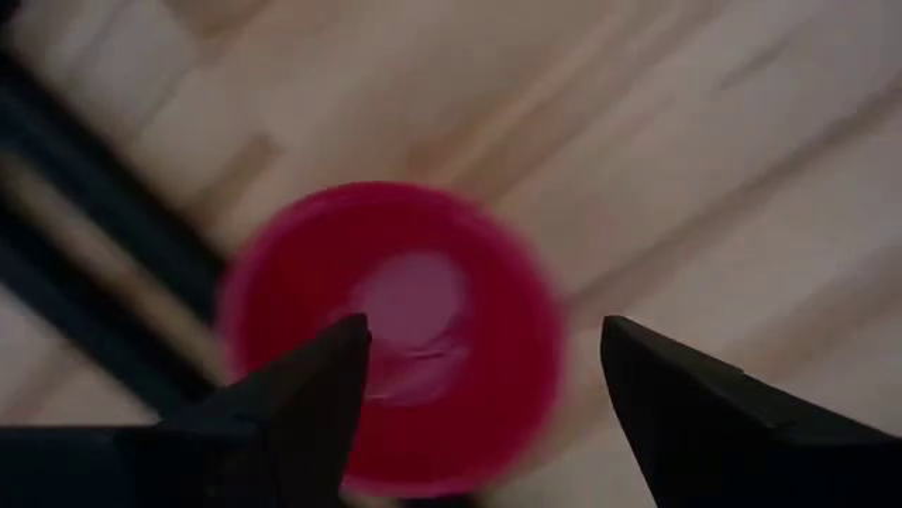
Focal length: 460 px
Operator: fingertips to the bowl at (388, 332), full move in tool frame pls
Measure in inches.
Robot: You'd move 1.5 inches to the left, 1.5 inches down and 2.8 inches forward.
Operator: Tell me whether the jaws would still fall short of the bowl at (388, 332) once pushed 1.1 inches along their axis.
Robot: Yes
